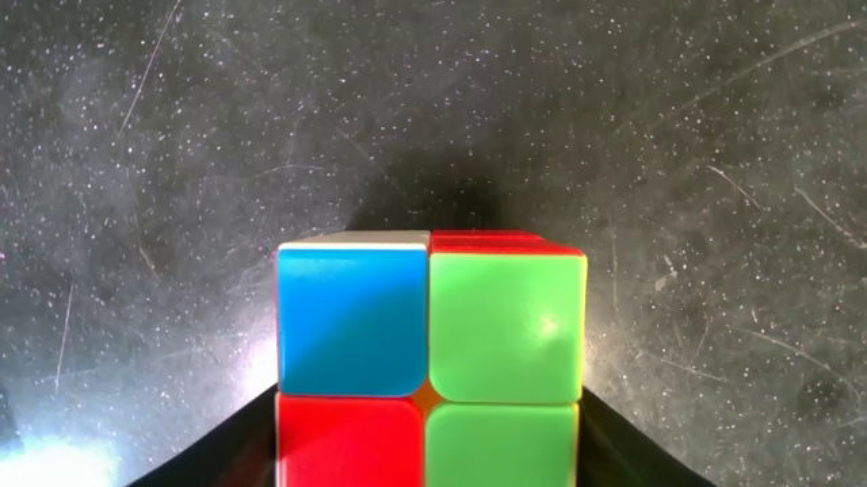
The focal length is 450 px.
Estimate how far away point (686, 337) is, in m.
0.121
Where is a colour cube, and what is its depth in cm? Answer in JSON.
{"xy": [431, 319], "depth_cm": 7.4}
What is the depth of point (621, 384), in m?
0.122
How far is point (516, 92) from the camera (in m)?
0.118
